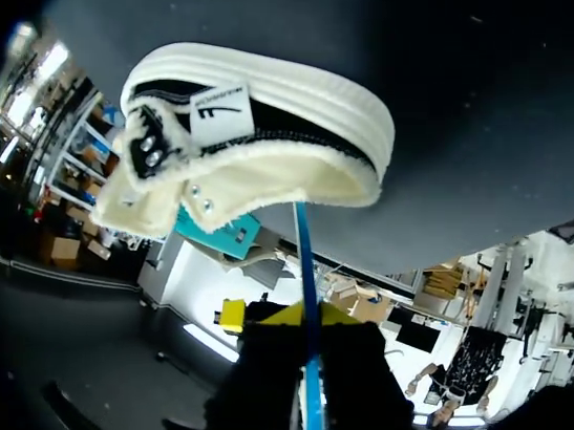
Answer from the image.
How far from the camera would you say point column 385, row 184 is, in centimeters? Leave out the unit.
18.3
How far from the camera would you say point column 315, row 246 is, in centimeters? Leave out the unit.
72.6
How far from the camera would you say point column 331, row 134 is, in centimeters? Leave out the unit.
10.2
